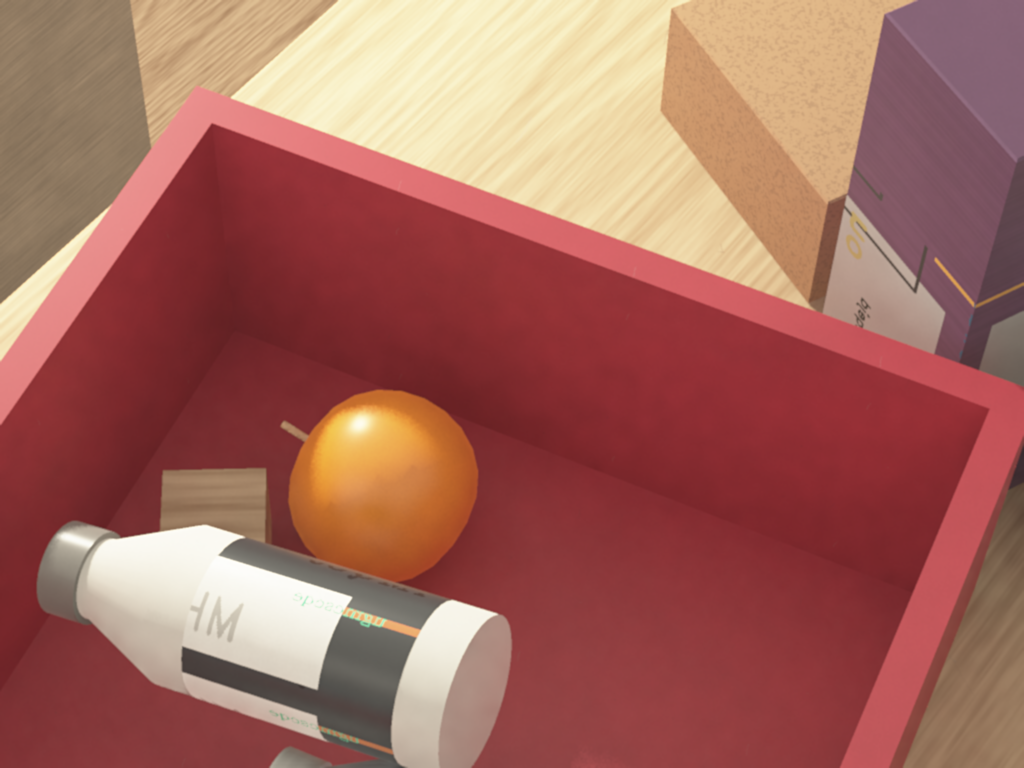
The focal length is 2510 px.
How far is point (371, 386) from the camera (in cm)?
92.7
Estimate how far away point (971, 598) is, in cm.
88.4
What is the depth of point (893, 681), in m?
0.727
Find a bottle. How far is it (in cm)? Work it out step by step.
Location: (289, 638)
Edge pixels: (41, 562), (500, 705)
Apparent span = √((500 − 41)² + (705 − 562)²) = 481 px
Physical span ≈ 14.8 cm
Distance from the camera = focal length × physical span / apparent span = 2510 × 14.8 / 481 = 77.2 cm
